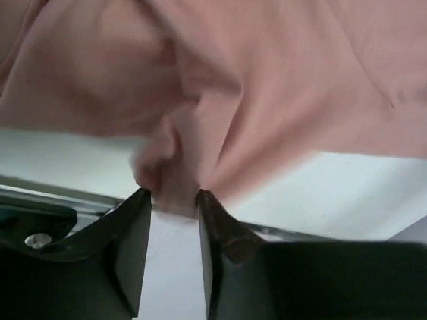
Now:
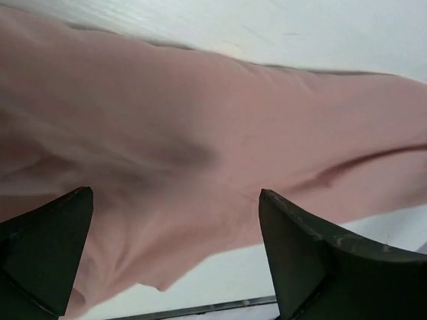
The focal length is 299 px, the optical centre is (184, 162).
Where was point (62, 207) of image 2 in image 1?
on the gripper
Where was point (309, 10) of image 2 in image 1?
out of view
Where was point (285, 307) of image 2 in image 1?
on the gripper
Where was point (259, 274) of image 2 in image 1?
[292, 197]
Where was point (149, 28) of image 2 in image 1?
out of view
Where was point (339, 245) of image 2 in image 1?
on the gripper
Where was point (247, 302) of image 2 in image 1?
[267, 231]
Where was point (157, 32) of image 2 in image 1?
out of view
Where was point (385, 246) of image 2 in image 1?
on the gripper
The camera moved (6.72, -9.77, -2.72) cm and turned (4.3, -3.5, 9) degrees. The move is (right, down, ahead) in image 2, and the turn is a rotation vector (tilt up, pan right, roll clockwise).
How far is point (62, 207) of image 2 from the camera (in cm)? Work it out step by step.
Same point in image 1: it moves with the camera, so can't triangulate
Depth ≈ 11.6 cm
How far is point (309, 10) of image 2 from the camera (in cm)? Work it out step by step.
Same point in image 1: out of view, so can't triangulate
Depth ≈ 17.3 cm
